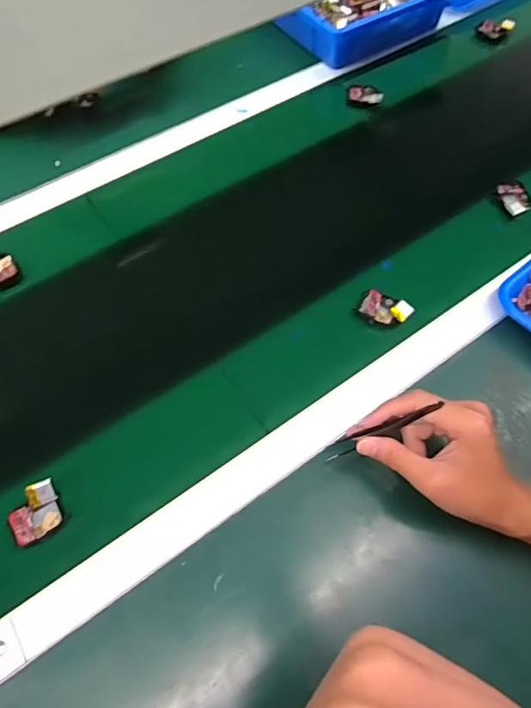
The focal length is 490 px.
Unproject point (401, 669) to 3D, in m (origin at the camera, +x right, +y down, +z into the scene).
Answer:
(0.031, 0.071, 0.110)

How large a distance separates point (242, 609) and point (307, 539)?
0.077 metres

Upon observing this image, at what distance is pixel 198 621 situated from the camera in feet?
1.262

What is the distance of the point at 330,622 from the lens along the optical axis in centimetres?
39.6

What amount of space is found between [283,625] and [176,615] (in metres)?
0.087

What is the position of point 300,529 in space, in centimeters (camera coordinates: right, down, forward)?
(3.0, 15.4, 42.5)

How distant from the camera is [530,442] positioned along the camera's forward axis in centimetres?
46.2

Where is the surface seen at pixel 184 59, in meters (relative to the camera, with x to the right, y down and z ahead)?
(-0.117, -0.426, 0.702)

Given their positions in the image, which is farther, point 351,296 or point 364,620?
point 351,296

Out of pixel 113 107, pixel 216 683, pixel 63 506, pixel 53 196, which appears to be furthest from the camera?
pixel 113 107

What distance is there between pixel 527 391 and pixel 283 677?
0.341m

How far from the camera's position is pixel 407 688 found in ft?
0.345

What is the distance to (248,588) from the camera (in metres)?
0.401

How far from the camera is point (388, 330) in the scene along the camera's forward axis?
0.518 meters

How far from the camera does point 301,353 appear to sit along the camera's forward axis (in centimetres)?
50.1

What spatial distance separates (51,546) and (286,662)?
8.54 inches

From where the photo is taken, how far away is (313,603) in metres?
0.402

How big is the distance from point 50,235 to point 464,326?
489 millimetres

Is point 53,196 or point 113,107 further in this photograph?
point 113,107

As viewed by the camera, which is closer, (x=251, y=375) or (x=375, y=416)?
(x=375, y=416)

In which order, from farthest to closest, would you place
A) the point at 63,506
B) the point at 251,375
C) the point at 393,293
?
the point at 393,293 → the point at 251,375 → the point at 63,506

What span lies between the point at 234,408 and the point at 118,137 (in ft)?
1.555

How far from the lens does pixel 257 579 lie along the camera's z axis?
1.326 ft
